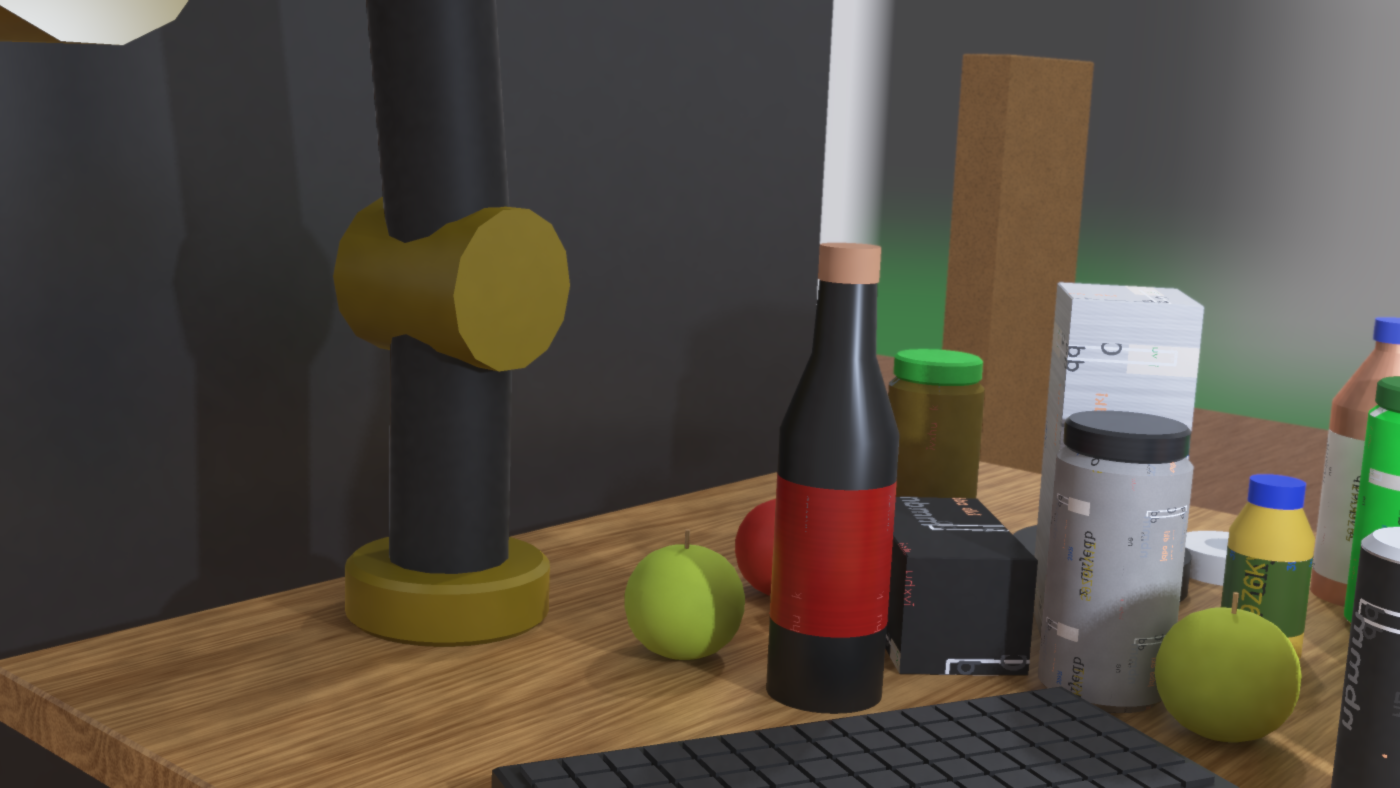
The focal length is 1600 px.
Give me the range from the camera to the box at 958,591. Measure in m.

The box at 958,591 sits about 0.848 meters away.

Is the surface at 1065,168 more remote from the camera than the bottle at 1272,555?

yep

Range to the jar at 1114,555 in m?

Its depth is about 0.793 meters.

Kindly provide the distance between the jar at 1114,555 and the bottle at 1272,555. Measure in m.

Just about 0.146 meters.

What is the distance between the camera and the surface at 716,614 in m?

About 0.838 meters.

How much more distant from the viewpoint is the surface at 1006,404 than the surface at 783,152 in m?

Roughly 2.663 meters farther from the camera.

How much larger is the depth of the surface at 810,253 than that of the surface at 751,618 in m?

My estimate is 0.526 meters.

